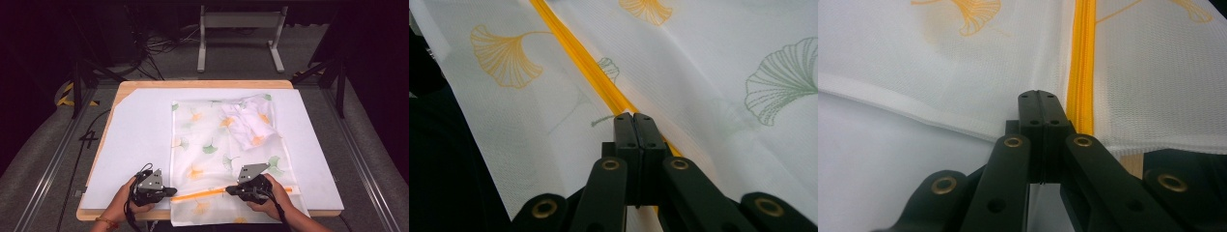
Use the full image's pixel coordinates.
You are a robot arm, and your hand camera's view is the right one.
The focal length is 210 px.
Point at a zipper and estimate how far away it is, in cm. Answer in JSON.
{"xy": [1082, 58], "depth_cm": 10.9}
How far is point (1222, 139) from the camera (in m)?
0.091
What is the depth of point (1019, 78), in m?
0.105
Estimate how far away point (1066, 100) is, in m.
0.101
